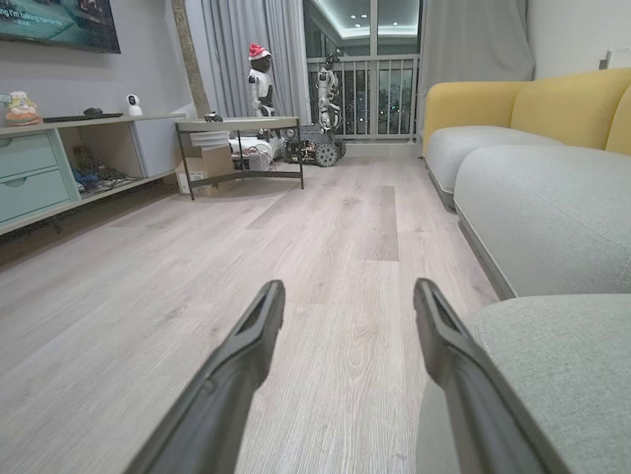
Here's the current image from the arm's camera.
Along the viewing direction, how far away is the point at (x=284, y=22) in feet? Number only.

10.7

Which has the larger distance to the camera, the point at (x=39, y=402) or the point at (x=127, y=53)?

point at (x=127, y=53)

How much extra distance from the camera does the point at (x=275, y=92) have compared with the point at (x=329, y=203) in feet? Number only.

5.0

From the point at (x=292, y=316), how far is the point at (x=275, y=92) in feet? Number only.

10.1

